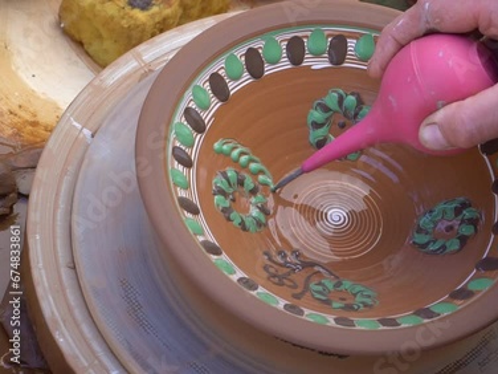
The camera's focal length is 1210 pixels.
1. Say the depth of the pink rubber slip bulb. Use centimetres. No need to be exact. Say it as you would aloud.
sixty-six centimetres
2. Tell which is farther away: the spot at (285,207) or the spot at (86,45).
the spot at (86,45)
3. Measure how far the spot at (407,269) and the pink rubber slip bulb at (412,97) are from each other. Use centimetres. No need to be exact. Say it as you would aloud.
twelve centimetres
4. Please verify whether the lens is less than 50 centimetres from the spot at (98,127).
nope
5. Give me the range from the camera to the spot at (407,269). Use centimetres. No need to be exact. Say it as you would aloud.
seventy-three centimetres
